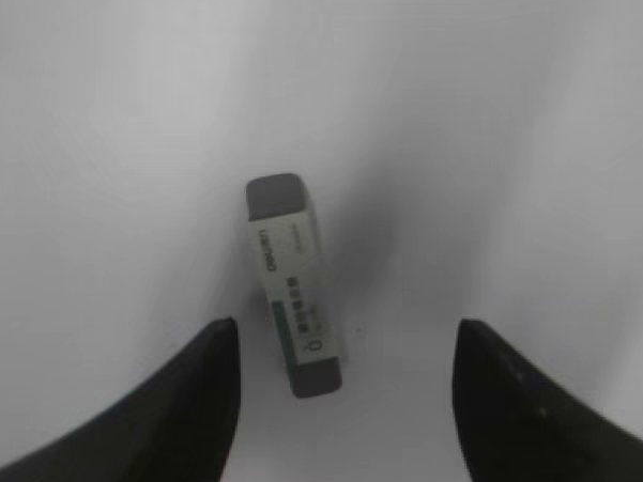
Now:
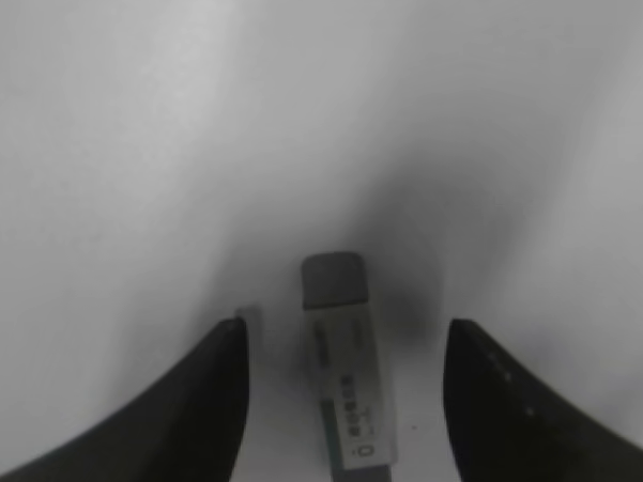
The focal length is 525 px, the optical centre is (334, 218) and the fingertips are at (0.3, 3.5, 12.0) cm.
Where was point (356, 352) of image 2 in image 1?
[298, 255]
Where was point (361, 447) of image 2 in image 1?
[310, 342]
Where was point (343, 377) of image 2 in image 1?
[289, 279]
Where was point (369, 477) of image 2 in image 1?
[320, 372]
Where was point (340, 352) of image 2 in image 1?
[284, 256]
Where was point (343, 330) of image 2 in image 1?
[285, 237]
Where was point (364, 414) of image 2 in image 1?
[310, 312]
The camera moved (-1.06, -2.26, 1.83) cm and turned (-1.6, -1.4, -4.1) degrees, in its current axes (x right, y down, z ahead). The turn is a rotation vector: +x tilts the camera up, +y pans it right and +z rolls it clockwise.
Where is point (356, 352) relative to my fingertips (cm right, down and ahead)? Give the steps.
Same point in image 1: (298, 255)
Lens distortion: small
Without the rotation = (298, 255) rotated by (1.6, 1.4, 4.1) degrees = (309, 238)
Shift in y = 238 − 352 = -114 px
Pixels from centre = 238 − 218 = 20 px
Depth = (focal length × move down − pixels from centre × move ahead) / shift = (525 × (-2.26) − 20 × 1.83) / (-114) = (-1186.5 − 36.6) / (-114) = -1223.1 / (-114) = 10.7 cm
Right of the camera = (x − centre x) × depth / focal length = (356 − 334) × 10.7 / 525 = 0.4 cm
Down from the camera = (y − centre y) × depth / focal length = (352 − 218) × 10.7 / 525 = 2.7 cm
From the fingertips = (right, down, depth) − fingertips = (0.4, 2.7, 10.7) − (0.3, 3.5, 12.0) = (0.1, -0.8, -1.3) cm
Is that point where the fingertips would close? maybe
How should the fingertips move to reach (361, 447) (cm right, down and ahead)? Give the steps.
Same point in image 1: (310, 342)
Lens distortion: small
Without the rotation = (310, 342) rotated by (1.6, 1.4, 4.1) degrees = (315, 325)
Shift in y = 325 − 447 = -122 px
Pixels from centre = 325 − 218 = 107 px
Depth = (focal length × move down − pixels from centre × move ahead) / shift = (525 × (-2.26) − 107 × 1.83) / (-122) = (-1186.5 − 195.81) / (-122) = -1382.31 / (-122) = 11.3 cm
Right of the camera = (x − centre x) × depth / focal length = (361 − 334) × 11.3 / 525 = 0.6 cm
Down from the camera = (y − centre y) × depth / focal length = (447 − 218) × 11.3 / 525 = 4.9 cm
From the fingertips = (right, down, depth) − fingertips = (0.6, 4.9, 11.3) − (0.3, 3.5, 12.0) = (0.3, 1.4, -0.7) cm
Is that point where the fingertips would close? maybe
